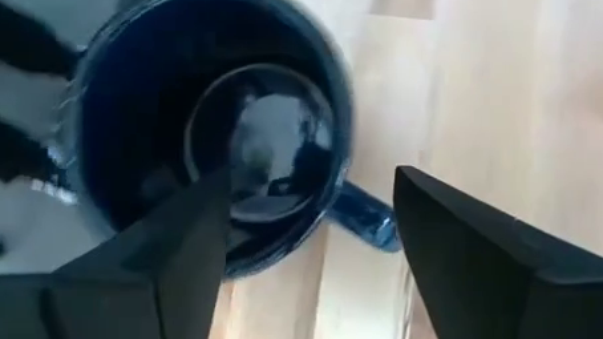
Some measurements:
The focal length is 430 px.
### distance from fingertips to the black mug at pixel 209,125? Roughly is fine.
Looks like 11 centimetres.

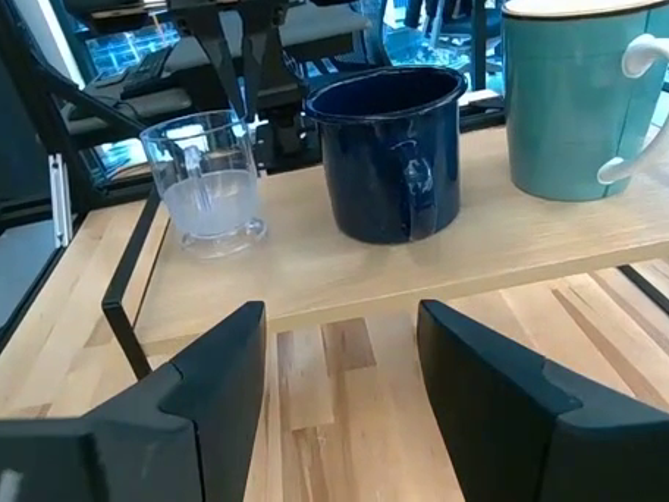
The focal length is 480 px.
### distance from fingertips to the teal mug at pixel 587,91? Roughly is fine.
Looks like 24 centimetres.

